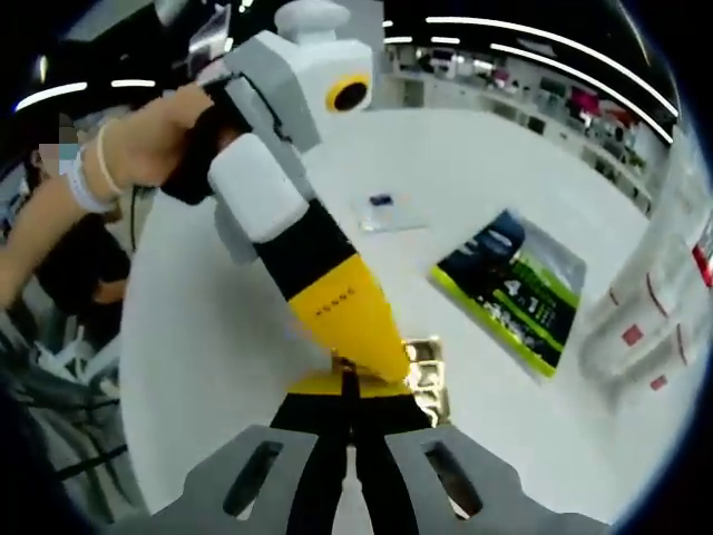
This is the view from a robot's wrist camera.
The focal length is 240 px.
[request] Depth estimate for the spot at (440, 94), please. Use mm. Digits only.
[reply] 1954
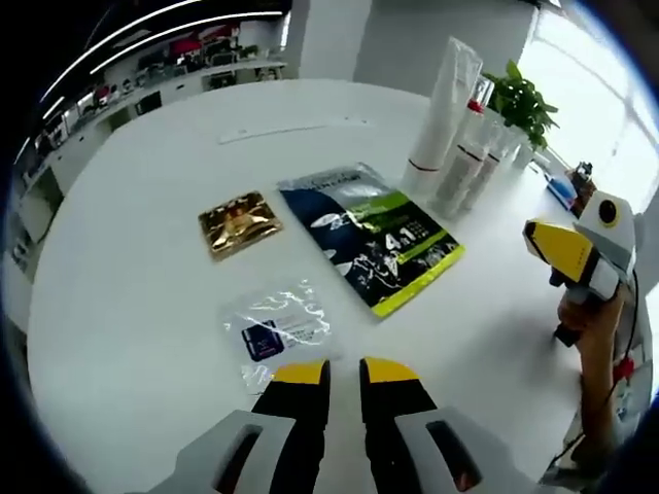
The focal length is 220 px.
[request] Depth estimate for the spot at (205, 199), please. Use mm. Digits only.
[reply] 165
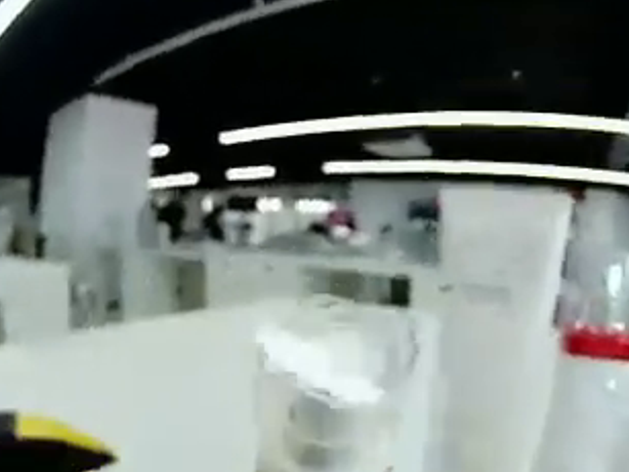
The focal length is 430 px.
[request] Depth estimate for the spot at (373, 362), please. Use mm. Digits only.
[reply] 90
